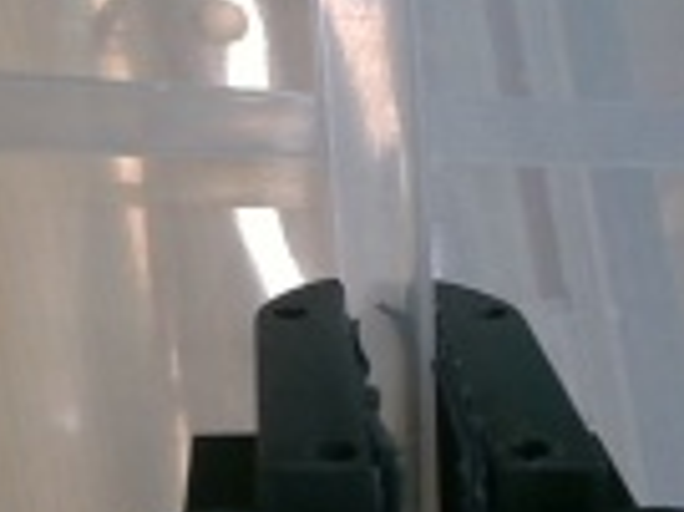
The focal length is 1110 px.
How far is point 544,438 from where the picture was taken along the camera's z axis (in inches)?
3.18

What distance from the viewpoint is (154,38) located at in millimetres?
316

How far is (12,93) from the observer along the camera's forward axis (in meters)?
0.29

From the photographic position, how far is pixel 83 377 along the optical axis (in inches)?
11.01

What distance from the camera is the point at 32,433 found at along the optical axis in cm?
27.2

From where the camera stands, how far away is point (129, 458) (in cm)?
28.0
